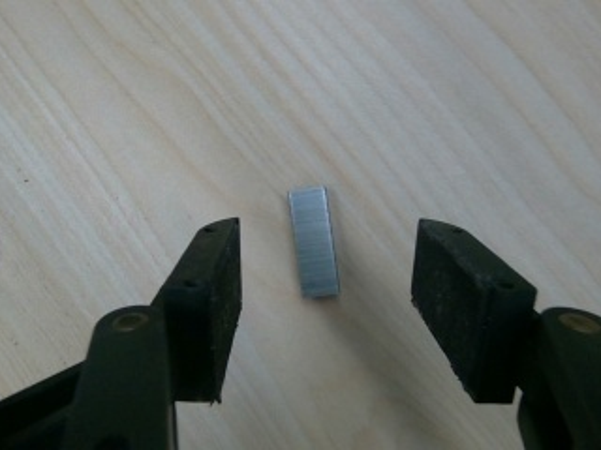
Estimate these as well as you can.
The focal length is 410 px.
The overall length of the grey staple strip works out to 3.6 centimetres.
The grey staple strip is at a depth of 13.5 centimetres.
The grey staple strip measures 1.2 centimetres across.
